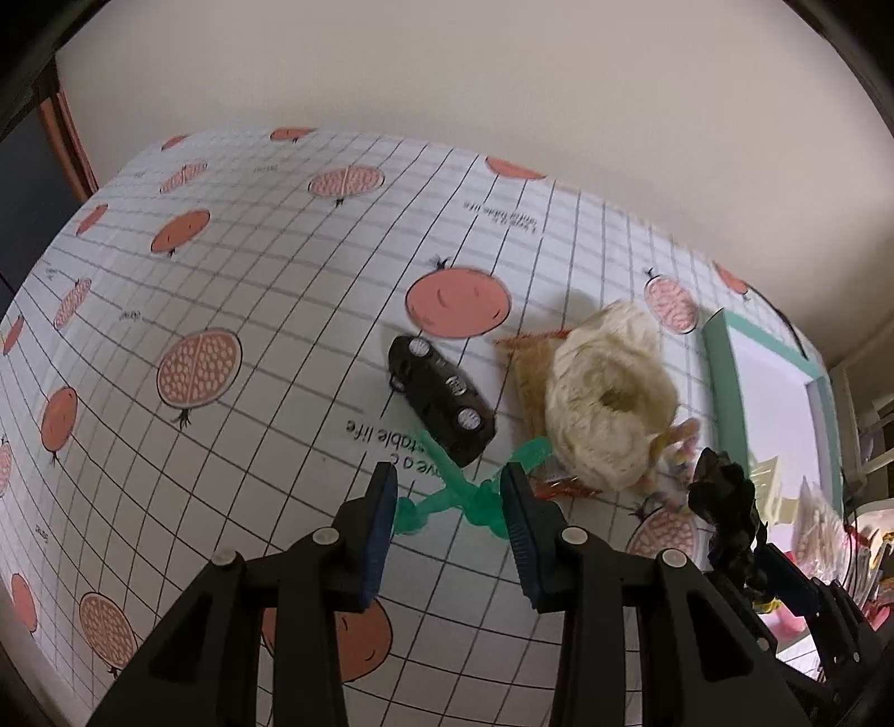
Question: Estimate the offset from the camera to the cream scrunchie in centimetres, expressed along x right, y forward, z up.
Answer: (8.5, 16.3, -0.3)

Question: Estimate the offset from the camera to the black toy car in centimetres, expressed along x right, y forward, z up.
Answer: (-0.3, 16.4, -0.4)

